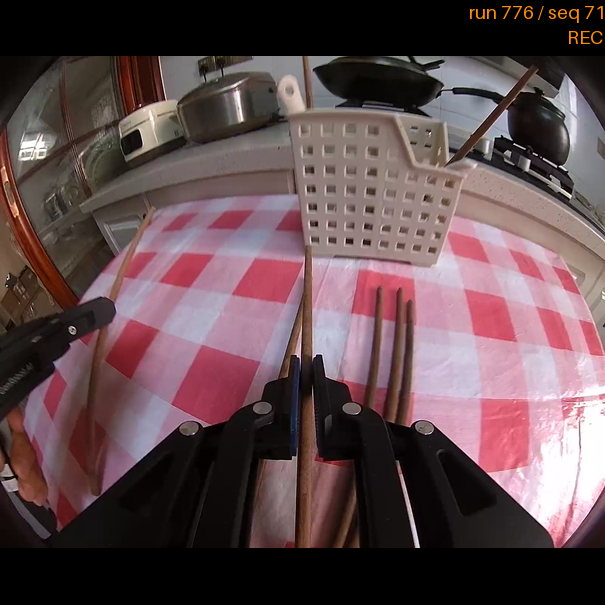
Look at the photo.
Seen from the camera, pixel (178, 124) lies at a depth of 57.1 cm.
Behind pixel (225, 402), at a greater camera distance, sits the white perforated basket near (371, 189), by 2.5 cm.
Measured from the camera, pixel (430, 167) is 14.0 cm away.
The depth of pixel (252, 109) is 44.4 cm.
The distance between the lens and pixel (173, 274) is 25.1 cm.
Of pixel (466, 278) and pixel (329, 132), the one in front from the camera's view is pixel (329, 132).
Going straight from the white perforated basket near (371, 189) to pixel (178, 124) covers 87.1 cm.
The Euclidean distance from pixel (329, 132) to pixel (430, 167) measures 8.3 cm.
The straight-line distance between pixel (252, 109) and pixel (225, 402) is 66.6 cm.
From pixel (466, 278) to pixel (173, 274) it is 33.5 cm.
